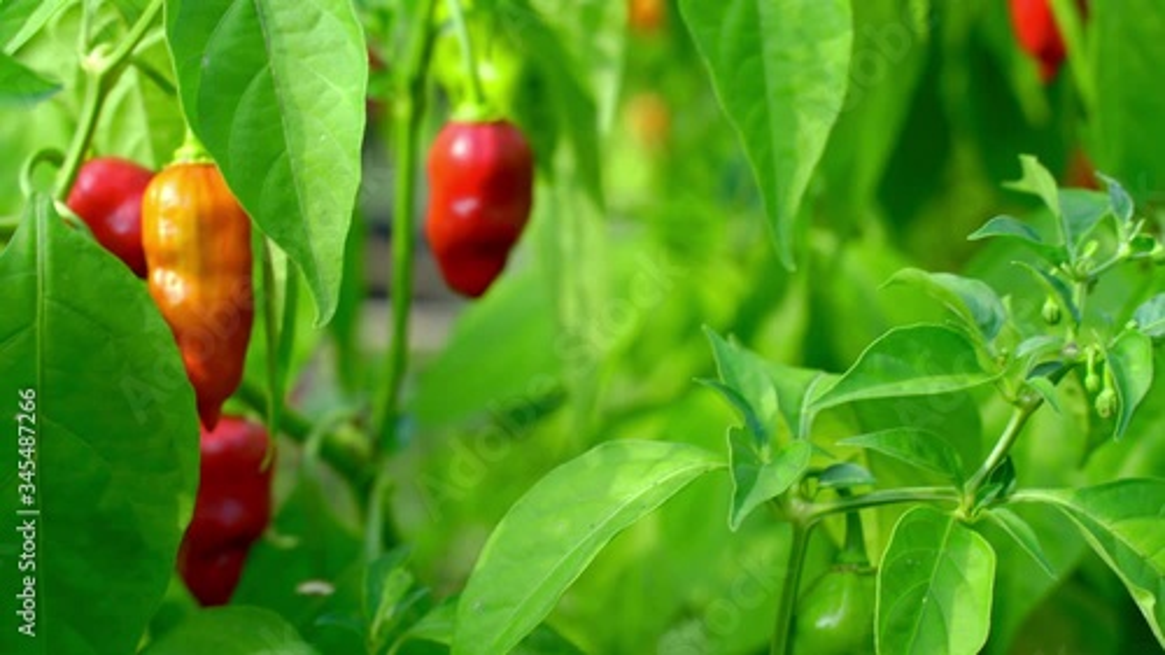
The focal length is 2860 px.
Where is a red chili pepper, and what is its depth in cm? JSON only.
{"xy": [227, 509], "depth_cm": 66.1}
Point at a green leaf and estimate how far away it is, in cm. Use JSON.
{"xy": [909, 367], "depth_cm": 54.3}
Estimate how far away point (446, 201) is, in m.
0.696
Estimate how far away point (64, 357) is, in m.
0.557
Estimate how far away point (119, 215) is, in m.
0.609
